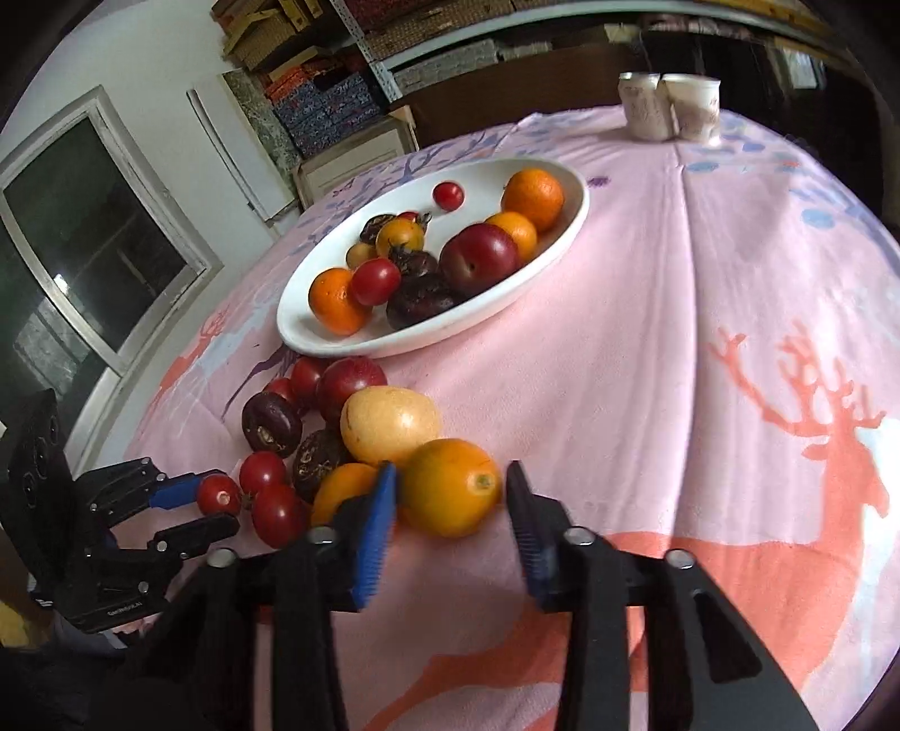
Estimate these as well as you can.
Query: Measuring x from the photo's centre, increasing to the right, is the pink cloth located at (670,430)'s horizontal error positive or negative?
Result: positive
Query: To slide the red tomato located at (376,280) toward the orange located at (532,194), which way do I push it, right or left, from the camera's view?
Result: right
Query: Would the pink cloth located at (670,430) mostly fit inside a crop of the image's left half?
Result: no
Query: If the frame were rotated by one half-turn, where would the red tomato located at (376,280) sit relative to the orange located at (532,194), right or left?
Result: right
